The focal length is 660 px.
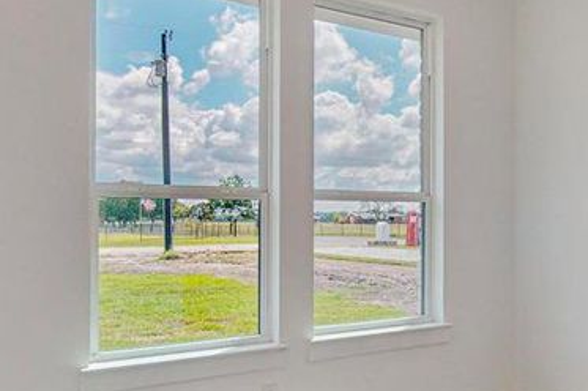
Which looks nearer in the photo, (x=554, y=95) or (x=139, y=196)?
(x=139, y=196)

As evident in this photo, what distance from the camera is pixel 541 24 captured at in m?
3.91

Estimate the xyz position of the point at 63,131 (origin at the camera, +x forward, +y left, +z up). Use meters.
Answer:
(2.64, 0.90, 0.25)

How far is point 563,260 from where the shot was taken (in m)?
3.74

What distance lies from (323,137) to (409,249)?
0.86 metres

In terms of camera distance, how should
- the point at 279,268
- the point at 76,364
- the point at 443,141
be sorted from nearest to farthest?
the point at 76,364, the point at 279,268, the point at 443,141

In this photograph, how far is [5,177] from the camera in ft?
8.24

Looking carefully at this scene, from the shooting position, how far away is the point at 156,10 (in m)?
3.00

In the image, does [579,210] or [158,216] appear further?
[579,210]

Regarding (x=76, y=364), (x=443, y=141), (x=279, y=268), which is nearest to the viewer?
(x=76, y=364)

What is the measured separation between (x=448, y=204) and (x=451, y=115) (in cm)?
51

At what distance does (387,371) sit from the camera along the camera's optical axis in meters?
3.48

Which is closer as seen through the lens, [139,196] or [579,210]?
[139,196]

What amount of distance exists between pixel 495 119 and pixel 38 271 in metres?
2.74

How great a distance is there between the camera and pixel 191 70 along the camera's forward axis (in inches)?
121

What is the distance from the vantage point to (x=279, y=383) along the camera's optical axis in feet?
10.3

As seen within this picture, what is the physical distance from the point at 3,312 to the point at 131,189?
71cm

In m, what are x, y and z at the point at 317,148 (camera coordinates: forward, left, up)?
(3.43, -0.13, 0.24)

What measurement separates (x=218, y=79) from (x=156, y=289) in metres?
1.02

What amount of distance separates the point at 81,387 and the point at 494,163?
8.69 ft

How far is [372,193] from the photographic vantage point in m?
3.58

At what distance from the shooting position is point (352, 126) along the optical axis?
3.57 meters

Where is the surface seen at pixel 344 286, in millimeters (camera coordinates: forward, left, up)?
(3483, -275, -488)
